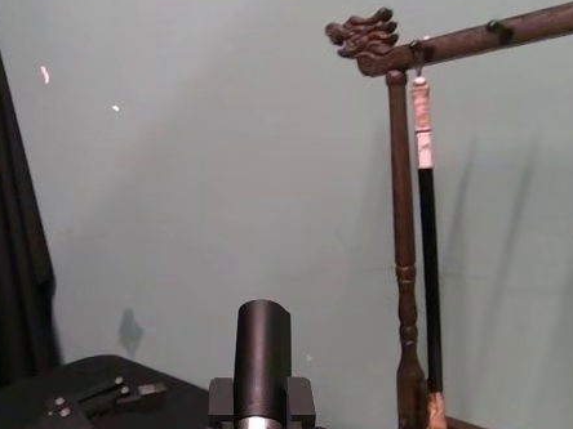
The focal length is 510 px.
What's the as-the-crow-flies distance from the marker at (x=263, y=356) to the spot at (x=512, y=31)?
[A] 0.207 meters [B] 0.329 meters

A

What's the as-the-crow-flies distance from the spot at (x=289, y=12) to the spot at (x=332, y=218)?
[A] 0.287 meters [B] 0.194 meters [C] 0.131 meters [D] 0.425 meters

B

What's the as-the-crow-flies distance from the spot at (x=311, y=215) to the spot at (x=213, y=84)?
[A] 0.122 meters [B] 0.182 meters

B

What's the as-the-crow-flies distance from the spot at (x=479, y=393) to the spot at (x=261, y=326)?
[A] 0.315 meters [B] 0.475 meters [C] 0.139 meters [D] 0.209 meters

A

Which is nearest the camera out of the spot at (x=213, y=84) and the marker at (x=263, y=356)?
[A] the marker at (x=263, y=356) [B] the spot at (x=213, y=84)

A

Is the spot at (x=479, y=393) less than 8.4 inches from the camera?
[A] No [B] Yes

A

